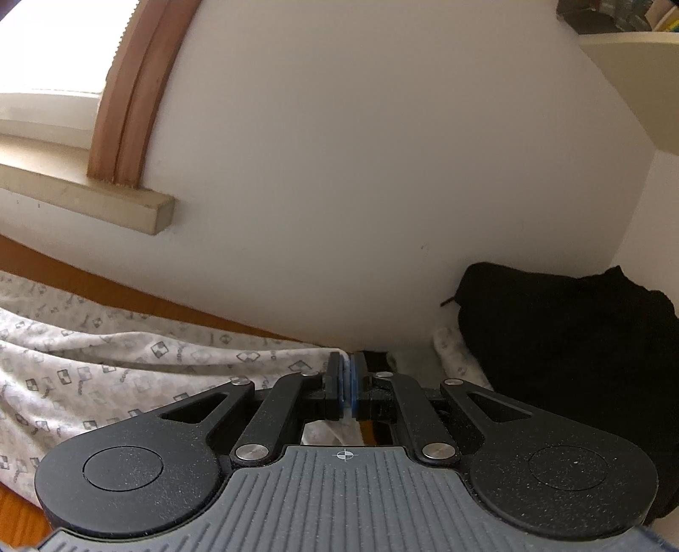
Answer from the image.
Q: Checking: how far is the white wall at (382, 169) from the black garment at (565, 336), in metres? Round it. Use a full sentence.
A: The distance separating the white wall at (382, 169) and the black garment at (565, 336) is roughly 0.20 m.
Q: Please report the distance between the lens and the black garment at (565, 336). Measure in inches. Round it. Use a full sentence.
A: The black garment at (565, 336) has a depth from the camera of 8 in.
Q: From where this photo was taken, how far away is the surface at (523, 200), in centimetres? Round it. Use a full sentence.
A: The range from the camera to the surface at (523, 200) is 27 cm.
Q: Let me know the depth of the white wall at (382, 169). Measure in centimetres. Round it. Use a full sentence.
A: The white wall at (382, 169) lies at roughly 26 cm from the camera.
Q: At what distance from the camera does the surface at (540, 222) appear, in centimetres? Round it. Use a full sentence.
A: Relative to the camera, the surface at (540, 222) sits at a depth of 28 cm.
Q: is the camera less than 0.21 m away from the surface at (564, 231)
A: no
